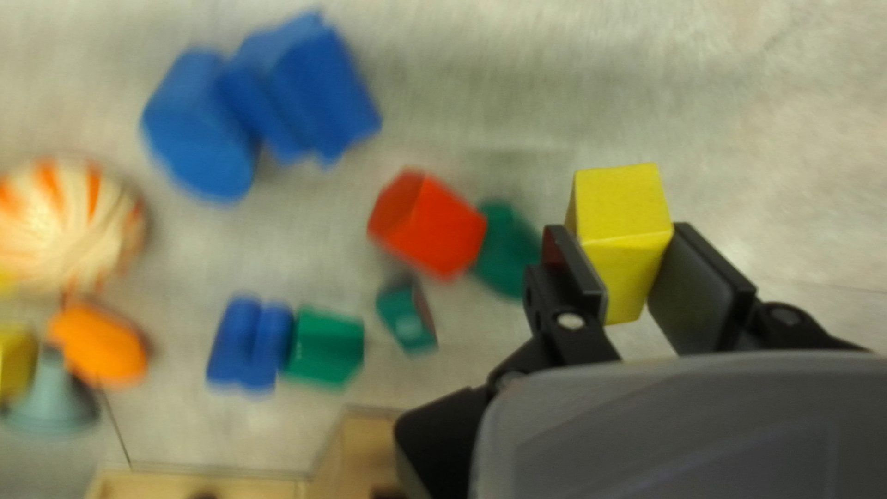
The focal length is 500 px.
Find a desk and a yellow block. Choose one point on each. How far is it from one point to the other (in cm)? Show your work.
Desk: at (740, 111), depth ≈ 21.5 cm
Yellow block: at (621, 218), depth ≈ 14.8 cm
Gap in the image plane ≈ 9.2 cm
Depth gap = 21.5 - 14.8 = 6.7 cm
Distance = √(gap in the image plane² + depth gap²) = √(9.2² + 6.7²) = 11.4 cm
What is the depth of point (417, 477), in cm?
9.0
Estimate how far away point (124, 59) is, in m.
0.178
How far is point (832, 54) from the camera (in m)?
0.199
